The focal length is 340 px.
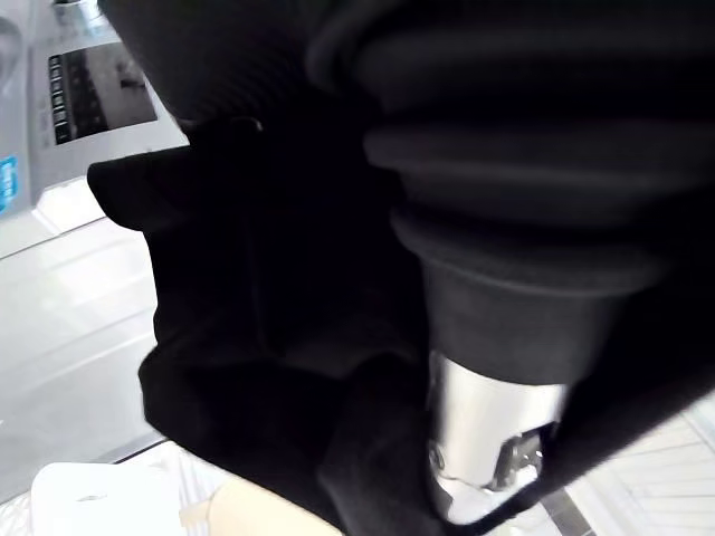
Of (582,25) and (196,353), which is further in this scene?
(196,353)

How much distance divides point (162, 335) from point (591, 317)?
0.11 metres

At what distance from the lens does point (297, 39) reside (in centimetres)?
6.4

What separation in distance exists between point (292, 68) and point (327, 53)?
0.01 m

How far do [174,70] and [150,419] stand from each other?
0.287 feet

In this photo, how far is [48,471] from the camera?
0.27 meters

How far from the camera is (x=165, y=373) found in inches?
3.84

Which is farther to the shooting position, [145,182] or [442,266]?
[145,182]

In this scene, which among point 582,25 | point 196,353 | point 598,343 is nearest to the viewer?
point 582,25

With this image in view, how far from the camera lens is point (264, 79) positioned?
0.07 meters

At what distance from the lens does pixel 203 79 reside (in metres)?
0.07

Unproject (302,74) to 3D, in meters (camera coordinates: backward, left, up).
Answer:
(-0.073, 0.013, 0.045)

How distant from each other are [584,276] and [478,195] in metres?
0.02

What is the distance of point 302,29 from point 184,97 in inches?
1.30

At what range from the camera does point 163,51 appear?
68mm

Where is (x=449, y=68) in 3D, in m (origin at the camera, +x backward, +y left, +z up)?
(-0.056, -0.014, 0.035)

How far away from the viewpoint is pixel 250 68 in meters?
0.07

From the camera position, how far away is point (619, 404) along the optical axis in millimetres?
70

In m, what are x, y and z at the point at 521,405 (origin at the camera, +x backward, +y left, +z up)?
(-0.073, -0.034, -0.027)

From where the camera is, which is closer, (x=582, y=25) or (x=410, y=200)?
(x=582, y=25)

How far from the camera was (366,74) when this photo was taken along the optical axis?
0.06 m

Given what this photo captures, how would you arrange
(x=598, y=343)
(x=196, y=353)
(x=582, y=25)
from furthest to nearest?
(x=196, y=353) > (x=598, y=343) > (x=582, y=25)

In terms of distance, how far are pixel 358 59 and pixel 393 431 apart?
82 mm
